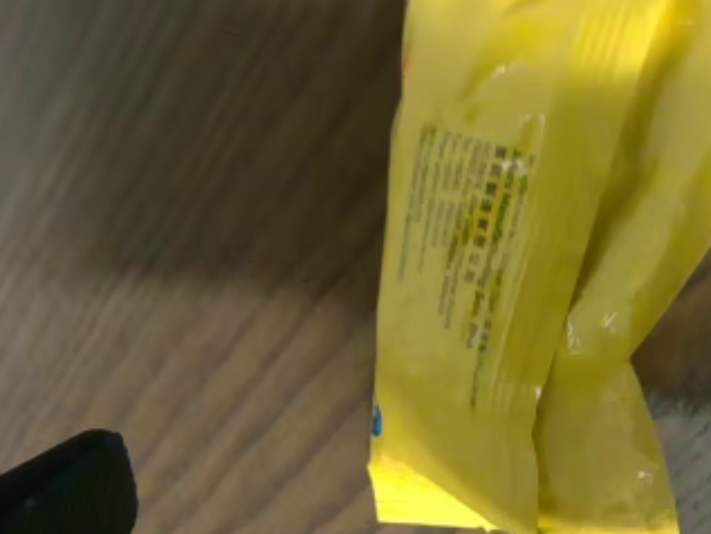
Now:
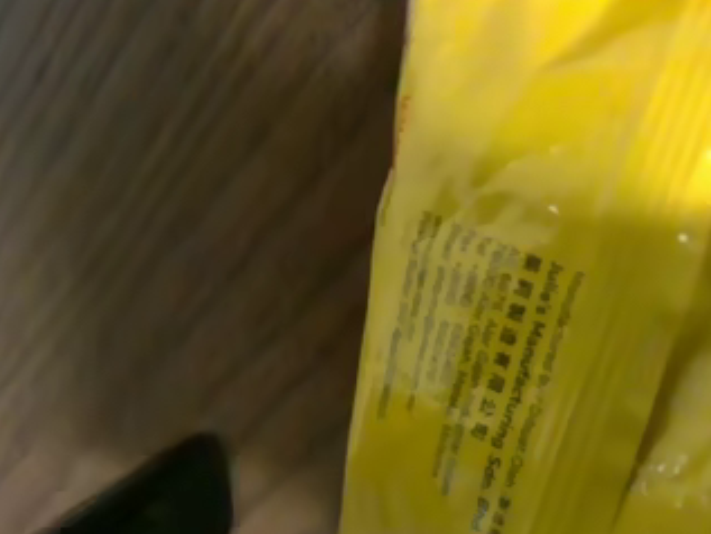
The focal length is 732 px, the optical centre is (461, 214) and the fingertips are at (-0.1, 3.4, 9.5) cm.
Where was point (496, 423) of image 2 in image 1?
[480, 269]
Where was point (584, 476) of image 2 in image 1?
[541, 295]
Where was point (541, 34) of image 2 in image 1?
out of view
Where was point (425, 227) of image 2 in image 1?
[425, 137]
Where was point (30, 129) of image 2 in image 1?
[119, 95]
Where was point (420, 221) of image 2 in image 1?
[421, 132]
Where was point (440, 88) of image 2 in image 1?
[432, 33]
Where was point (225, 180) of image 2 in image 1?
[274, 122]
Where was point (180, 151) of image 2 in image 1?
[238, 101]
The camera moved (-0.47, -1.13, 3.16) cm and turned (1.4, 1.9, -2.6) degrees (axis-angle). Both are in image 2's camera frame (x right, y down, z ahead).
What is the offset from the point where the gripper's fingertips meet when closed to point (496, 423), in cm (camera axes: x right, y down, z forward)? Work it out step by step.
Same point in image 1: (480, 269)
Lens distortion: small
Corrected for the turn = (480, 269) rotated by (-1.4, -1.9, 2.6) degrees = (453, 287)
Shift in y = 287 - 423 = -136 px
Pixels from centre = 287 - 214 = 73 px
Depth = (focal length × move down - pixels from centre × move ahead) / shift = (732 × (-1.13) - 73 × 3.16) / (-136) = (-827.16 - 230.68) / (-136) = -1057.84 / (-136) = 7.8 cm
Right of the camera = (x - centre x) × depth / focal length = (496 - 461) × 7.8 / 732 = 0.4 cm
Down from the camera = (y - centre y) × depth / focal length = (423 - 214) × 7.8 / 732 = 2.2 cm
Offset = (right, down, depth) - fingertips = (0.4, 2.2, 7.8) - (-0.1, 3.4, 9.5) = (0.5, -1.2, -1.7) cm
Would closing now pinch that exact spot? maybe
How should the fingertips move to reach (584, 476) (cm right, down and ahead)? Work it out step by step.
Same point in image 1: (541, 295)
Lens distortion: small
Corrected for the turn = (541, 295) rotated by (-1.4, -1.9, 2.6) degrees = (513, 316)
Shift in y = 316 - 476 = -160 px
Pixels from centre = 316 - 214 = 102 px
Depth = (focal length × move down - pixels from centre × move ahead) / shift = (732 × (-1.13) - 102 × 3.16) / (-160) = (-827.16 - 322.32) / (-160) = -1149.48 / (-160) = 7.2 cm
Right of the camera = (x - centre x) × depth / focal length = (584 - 461) × 7.2 / 732 = 1.2 cm
Down from the camera = (y - centre y) × depth / focal length = (476 - 214) × 7.2 / 732 = 2.6 cm
Offset = (right, down, depth) - fingertips = (1.2, 2.6, 7.2) - (-0.1, 3.4, 9.5) = (1.3, -0.8, -2.3) cm
Would closing now pinch that exact spot? maybe
